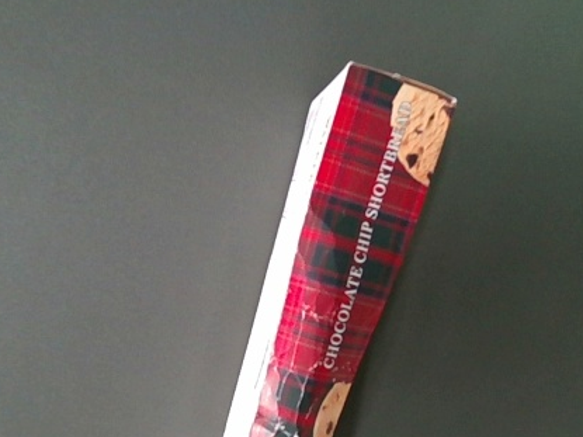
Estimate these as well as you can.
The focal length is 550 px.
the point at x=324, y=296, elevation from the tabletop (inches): 3.5
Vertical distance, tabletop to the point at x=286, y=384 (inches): 3.5
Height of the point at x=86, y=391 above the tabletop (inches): 0.0
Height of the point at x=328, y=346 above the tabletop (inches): 3.5
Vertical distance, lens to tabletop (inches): 10.4
